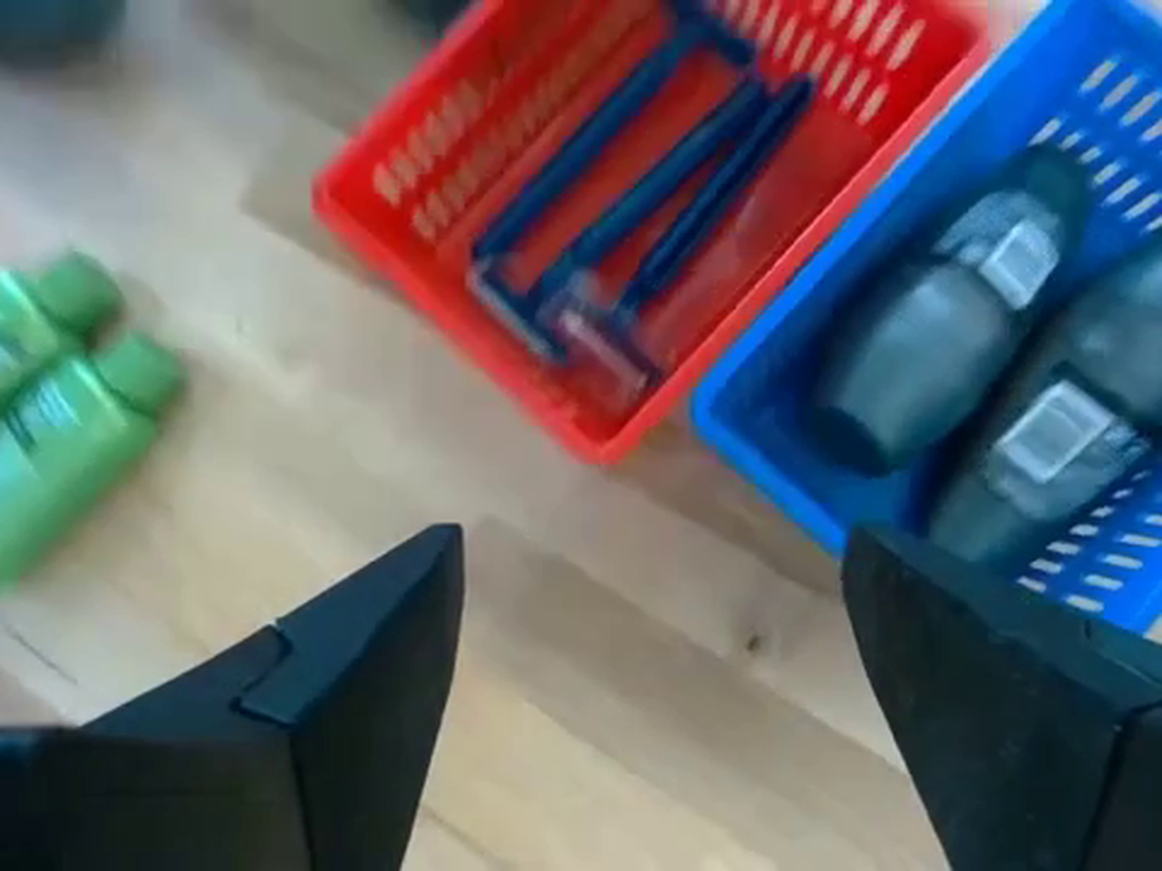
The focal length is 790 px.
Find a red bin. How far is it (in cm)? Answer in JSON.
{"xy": [625, 218], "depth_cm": 24.5}
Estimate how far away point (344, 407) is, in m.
0.266
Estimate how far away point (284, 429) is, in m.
0.267
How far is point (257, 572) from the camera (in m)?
0.263
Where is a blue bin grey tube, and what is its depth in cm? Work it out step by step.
Position in the image: (1037, 364)
Edge pixels: (1044, 333), (1152, 448)
Apparent size = √((1152 - 1044)² + (448 - 333)²) = 158 px
True size ≈ 4.0 cm
Depth = focal length × true size / apparent size = 790 × 4.0 / 158 = 20.0 cm
